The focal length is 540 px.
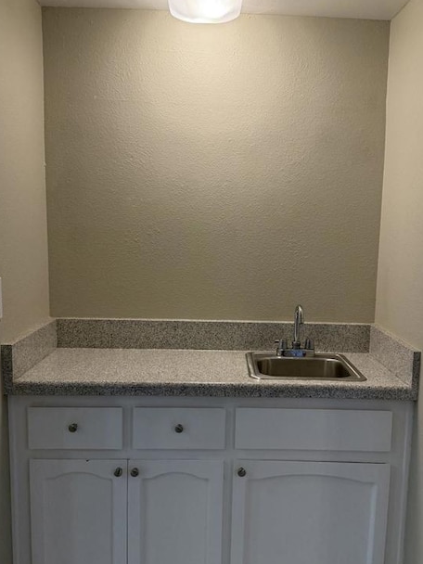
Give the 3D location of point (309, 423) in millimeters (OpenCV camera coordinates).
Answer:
(307, 444, 1681)

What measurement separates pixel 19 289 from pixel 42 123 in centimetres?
66

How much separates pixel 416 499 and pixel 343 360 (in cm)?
54

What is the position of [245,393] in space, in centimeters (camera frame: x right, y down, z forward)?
(11, 35, 166)

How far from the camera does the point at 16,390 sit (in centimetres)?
167

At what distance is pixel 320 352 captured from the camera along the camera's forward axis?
2120 millimetres

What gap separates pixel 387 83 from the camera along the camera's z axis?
6.76 ft

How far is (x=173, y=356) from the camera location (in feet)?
6.64

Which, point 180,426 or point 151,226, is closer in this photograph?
point 180,426

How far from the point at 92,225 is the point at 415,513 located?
151cm

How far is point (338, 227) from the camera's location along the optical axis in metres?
2.11

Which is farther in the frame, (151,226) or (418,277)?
(151,226)

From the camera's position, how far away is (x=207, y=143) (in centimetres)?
207

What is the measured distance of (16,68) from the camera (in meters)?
1.79

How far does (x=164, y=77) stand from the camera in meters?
2.05

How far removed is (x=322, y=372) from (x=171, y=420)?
25.9 inches

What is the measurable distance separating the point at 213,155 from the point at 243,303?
58cm

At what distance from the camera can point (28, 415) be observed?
5.57 ft

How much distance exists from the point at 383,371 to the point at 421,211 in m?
0.56

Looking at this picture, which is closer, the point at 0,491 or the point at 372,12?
the point at 0,491

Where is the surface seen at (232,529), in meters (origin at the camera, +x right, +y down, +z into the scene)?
(0.07, 0.79, 1.71)
